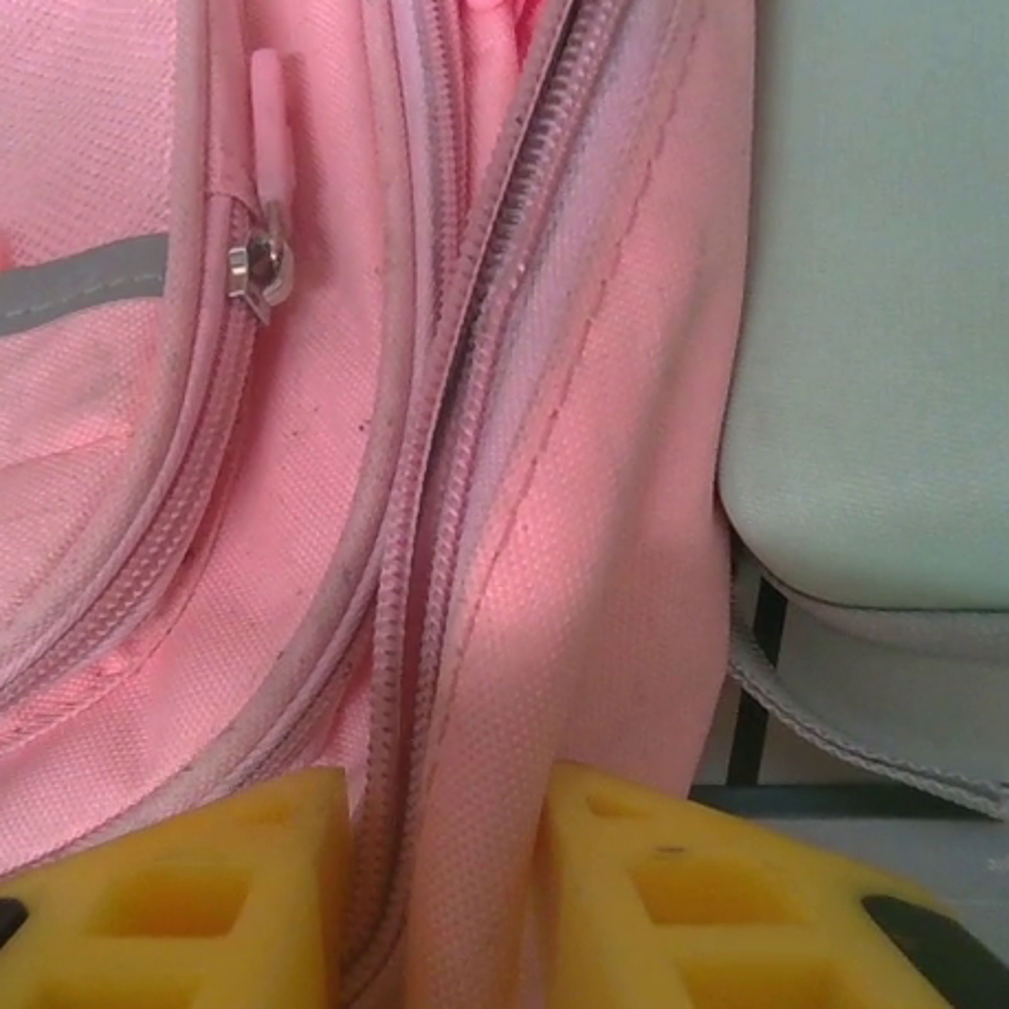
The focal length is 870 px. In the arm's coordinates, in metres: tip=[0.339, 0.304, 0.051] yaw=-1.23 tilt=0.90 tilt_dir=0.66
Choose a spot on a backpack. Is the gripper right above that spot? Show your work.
Backpack: at (229, 333)
Where the gripper would land: (440, 811)
Gap right in the image ≈ -0.022 m
Gap up in the image ≈ 0.058 m
Image right, in the arm's axes = (cos(yaw), sin(yaw)) = (cos(-1.23), sin(-1.23)) = (0.334, -0.942)
Image up, in the arm's axes = (-sin(yaw), cos(yaw)) = (0.942, 0.334)
Move = gap right × image right + gap up × image up = -0.022 × (0.334, -0.942) + 0.058 × (0.942, 0.334) = (0.047, 0.040) m
Goal = tip + move = (0.339, 0.304) + (0.047, 0.040) = (0.386, 0.344) m
Distance to move = √(0.047² + 0.040²) = 0.062 m
Lined up (within 0.02 m)? 0.062 ≥ 0.02, so no
